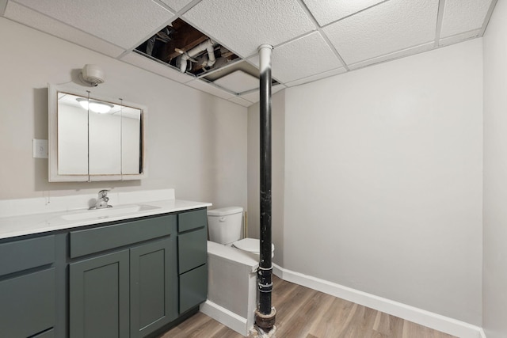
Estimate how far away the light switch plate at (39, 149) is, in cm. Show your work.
Edges: (40, 138), (40, 158)
Real size: about 13.5 cm
Size in pixels = 158 - 138 = 20 px
Focal length: about 220 px
Depth = focal length * real size / size in pixels = 220 * 13.5 / 20 = 148.5 cm
